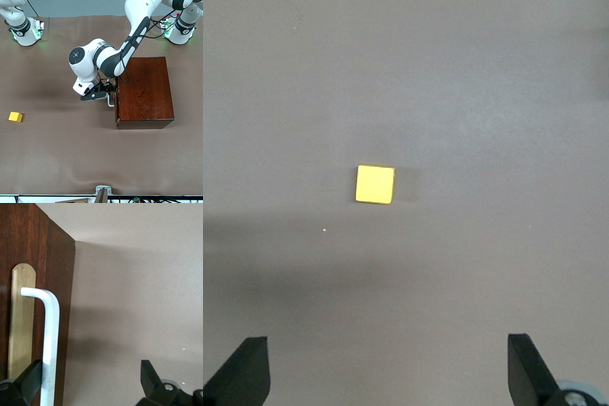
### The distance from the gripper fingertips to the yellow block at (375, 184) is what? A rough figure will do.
15 inches.

